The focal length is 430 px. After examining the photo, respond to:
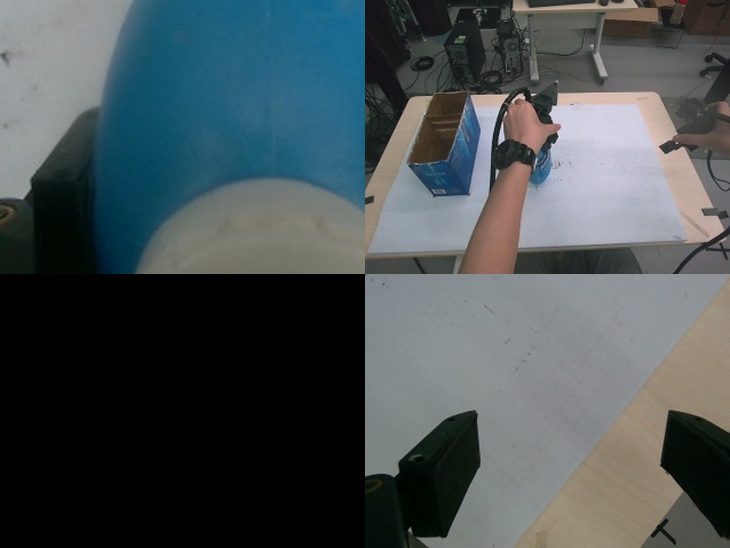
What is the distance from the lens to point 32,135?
0.888 feet

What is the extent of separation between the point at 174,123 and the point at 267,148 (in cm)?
1.6

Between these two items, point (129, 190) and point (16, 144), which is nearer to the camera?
point (129, 190)

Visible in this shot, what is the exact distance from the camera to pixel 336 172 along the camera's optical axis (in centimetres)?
6.9

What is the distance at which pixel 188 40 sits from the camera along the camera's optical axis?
7.5cm

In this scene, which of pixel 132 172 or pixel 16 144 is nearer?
pixel 132 172

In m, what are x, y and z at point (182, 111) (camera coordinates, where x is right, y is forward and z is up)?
(0.000, 0.073, 0.004)

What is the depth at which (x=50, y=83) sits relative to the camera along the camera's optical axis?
0.854ft

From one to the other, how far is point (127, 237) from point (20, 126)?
216mm

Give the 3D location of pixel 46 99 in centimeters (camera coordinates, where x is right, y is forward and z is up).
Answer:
(-8.3, 26.3, 2.3)

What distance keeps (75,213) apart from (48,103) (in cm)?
20.1

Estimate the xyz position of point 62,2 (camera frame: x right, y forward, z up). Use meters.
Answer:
(-0.070, 0.246, 0.078)

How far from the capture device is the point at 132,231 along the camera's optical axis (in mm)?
74

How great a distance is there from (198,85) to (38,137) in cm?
21.8

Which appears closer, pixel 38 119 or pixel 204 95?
pixel 204 95

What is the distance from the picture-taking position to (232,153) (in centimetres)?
7.0

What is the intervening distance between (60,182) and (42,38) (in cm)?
19.9

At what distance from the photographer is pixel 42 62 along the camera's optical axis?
257mm

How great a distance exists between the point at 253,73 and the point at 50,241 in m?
0.046

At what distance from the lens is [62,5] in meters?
0.247

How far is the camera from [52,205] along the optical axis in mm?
77
